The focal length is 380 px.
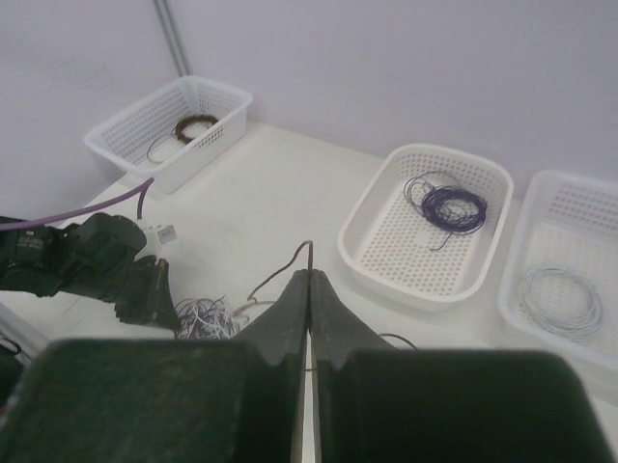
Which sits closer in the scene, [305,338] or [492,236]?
[305,338]

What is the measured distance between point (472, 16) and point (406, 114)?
0.217 meters

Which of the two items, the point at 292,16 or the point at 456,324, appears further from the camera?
the point at 292,16

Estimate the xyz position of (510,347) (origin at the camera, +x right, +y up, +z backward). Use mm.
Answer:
(311, -173, -580)

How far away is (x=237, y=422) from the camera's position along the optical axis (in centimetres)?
3.4

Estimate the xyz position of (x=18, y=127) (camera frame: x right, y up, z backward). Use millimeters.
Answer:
(-589, 220, -754)

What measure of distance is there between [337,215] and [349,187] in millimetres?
89

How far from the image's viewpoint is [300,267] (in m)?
0.710

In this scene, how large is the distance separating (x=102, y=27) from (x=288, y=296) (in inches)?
38.14

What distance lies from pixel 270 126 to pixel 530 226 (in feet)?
2.193

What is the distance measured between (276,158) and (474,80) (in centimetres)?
46.5

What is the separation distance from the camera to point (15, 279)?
0.414 meters

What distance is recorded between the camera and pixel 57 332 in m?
0.658

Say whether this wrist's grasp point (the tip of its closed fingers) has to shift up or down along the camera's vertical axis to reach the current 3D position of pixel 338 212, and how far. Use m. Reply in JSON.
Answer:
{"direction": "up", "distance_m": 0.067}

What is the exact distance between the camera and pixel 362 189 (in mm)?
832

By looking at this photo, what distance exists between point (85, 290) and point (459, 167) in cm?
69.7

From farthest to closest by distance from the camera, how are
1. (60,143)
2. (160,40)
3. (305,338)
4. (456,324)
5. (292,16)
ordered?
(160,40)
(60,143)
(292,16)
(456,324)
(305,338)

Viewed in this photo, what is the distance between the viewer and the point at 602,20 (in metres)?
0.519

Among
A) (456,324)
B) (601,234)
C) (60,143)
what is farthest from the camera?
(60,143)

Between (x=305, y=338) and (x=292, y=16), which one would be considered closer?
(x=305, y=338)

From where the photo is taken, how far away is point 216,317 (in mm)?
651

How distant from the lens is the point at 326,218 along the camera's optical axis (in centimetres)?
78.6

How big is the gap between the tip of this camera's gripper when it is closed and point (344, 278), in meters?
0.544

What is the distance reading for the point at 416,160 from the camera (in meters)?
0.796

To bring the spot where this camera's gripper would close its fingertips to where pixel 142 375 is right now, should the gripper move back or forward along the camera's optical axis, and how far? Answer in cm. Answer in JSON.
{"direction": "back", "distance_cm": 11.7}

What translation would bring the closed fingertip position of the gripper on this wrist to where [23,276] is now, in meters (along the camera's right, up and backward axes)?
(-0.320, -0.027, -0.268)

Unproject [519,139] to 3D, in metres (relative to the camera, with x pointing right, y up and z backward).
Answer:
(0.387, 0.180, -0.692)
